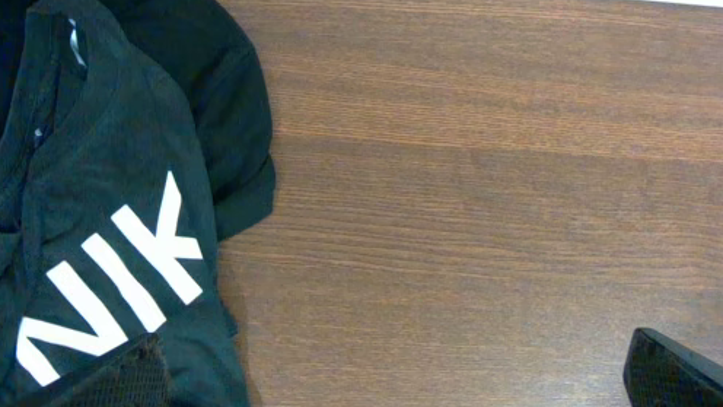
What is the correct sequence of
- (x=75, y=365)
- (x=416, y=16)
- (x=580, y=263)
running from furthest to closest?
(x=416, y=16) → (x=580, y=263) → (x=75, y=365)

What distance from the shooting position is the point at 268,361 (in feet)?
1.204

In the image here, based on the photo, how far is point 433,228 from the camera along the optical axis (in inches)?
14.94

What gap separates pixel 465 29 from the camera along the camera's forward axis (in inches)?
15.93

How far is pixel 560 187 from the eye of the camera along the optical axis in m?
0.382

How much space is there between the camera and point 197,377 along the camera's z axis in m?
0.350

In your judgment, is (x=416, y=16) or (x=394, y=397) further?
(x=416, y=16)

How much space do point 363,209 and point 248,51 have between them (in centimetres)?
16.2

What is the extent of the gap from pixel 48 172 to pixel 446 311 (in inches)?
12.33

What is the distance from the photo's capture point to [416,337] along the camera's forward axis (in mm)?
367

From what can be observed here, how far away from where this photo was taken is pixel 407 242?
37.8cm

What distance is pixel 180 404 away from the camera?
0.345m

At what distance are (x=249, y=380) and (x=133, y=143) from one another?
19.7 centimetres

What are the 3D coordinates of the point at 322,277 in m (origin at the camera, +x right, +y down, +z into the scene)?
(-0.029, 0.058, 0.376)

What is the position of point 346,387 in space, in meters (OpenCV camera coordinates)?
(-0.011, 0.138, 0.363)

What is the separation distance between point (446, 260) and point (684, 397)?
0.991ft

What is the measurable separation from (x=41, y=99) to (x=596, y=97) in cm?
44.6

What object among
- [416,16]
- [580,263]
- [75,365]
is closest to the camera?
[75,365]

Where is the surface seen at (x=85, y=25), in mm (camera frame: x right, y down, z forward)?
(-210, -136, 374)

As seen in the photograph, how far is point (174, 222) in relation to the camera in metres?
0.361

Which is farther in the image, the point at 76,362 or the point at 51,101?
the point at 51,101

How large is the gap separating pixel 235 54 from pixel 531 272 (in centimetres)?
29.9

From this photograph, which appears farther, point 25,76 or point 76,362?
point 25,76
